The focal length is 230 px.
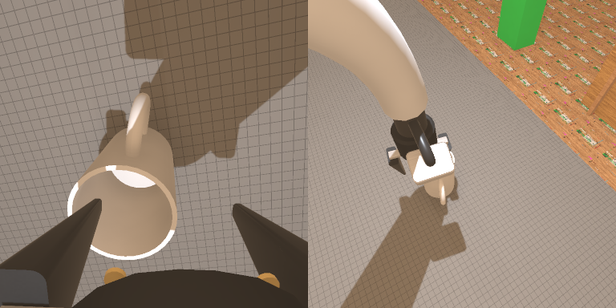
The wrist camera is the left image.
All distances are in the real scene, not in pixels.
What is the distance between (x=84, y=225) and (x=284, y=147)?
0.677 ft

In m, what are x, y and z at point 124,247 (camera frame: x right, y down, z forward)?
(-0.021, 0.066, 0.161)

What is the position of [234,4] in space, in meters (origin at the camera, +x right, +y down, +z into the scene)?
(0.065, -0.121, 0.188)

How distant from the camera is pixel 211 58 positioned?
0.664 ft

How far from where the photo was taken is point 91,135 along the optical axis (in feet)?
0.759

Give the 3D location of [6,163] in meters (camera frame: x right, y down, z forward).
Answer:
(-0.161, 0.010, 0.247)

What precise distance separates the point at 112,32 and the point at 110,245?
17.4 centimetres

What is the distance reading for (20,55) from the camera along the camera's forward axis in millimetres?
209

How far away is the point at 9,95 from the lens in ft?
0.729

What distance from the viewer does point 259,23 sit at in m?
0.192

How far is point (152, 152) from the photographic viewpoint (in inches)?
6.52

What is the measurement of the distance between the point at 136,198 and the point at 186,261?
0.387 feet

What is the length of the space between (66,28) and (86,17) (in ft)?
0.065

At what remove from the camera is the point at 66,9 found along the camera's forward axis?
195 mm

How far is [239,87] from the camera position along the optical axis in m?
0.209

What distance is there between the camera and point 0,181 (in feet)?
0.837

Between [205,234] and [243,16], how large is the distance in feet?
0.714
